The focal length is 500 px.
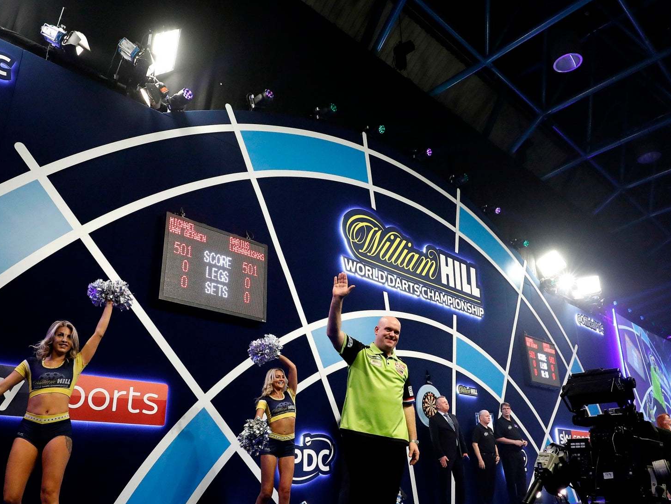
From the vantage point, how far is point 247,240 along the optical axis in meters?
6.30

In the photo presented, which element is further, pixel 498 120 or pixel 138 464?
pixel 498 120

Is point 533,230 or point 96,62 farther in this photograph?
point 533,230

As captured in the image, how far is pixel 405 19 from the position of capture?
835 cm

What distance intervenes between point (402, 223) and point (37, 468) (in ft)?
20.5

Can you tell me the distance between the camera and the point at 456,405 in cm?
825

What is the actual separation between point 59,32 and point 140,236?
2.14 m

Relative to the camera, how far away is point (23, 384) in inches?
174

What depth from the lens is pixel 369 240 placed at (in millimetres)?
7984

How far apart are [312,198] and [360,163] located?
1337 mm

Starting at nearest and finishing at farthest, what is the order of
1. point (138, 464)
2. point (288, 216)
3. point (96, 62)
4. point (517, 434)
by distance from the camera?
point (138, 464) < point (96, 62) < point (288, 216) < point (517, 434)

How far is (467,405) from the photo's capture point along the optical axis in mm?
8497

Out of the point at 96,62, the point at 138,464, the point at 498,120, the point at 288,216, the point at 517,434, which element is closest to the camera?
the point at 138,464

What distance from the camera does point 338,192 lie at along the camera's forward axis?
7.78m

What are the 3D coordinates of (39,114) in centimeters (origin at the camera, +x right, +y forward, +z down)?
(-292, 528, -134)

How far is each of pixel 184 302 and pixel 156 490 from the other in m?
1.91

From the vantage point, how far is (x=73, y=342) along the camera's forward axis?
12.1 feet

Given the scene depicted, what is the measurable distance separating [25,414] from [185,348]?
1.91 metres

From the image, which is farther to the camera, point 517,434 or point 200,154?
point 517,434

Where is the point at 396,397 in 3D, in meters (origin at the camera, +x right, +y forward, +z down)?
(0.41, 3.25, 0.97)

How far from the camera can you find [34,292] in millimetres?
4742

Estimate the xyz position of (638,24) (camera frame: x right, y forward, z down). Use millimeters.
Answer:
(4843, 8147, -3604)

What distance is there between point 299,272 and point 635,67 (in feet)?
22.6
